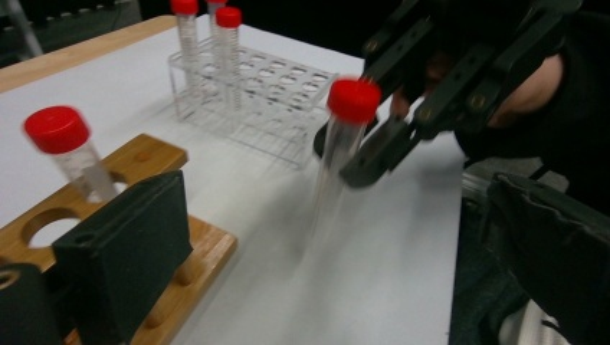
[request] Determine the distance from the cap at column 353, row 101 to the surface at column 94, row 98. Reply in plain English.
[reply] Around 36.1 cm.
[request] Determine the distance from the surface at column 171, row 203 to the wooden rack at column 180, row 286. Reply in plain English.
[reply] Around 14.0 cm.
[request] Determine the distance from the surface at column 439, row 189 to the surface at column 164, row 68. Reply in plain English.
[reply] Around 38.8 cm.
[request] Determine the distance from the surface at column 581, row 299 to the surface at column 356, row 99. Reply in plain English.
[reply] Around 8.9 cm.
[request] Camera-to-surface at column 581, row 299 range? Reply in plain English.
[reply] Maybe 6.4 cm.
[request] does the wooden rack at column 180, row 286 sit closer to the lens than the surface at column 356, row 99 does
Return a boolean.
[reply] False
